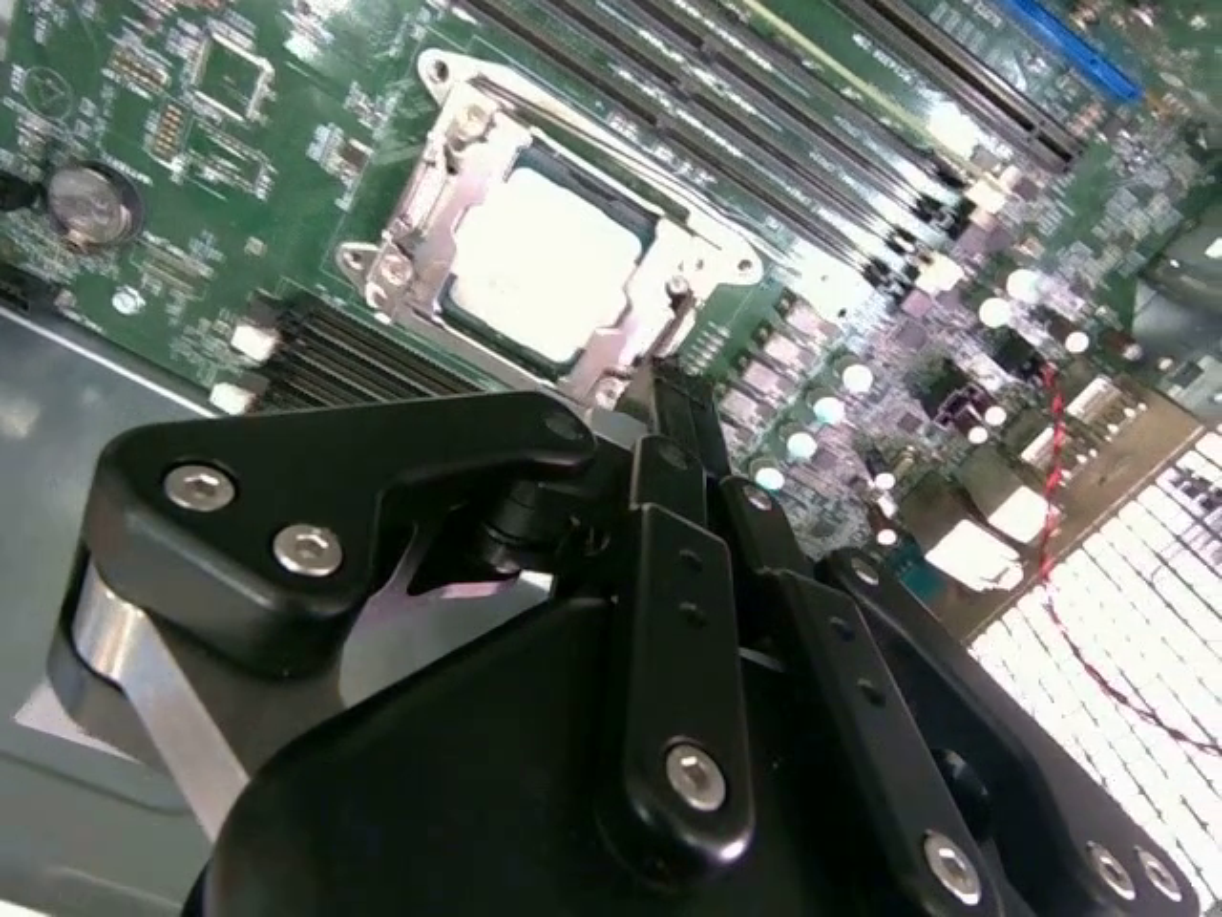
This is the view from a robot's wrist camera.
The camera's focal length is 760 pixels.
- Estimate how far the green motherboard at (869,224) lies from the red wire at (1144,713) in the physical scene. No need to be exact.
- 14 centimetres.
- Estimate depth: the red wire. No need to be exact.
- 17 centimetres.
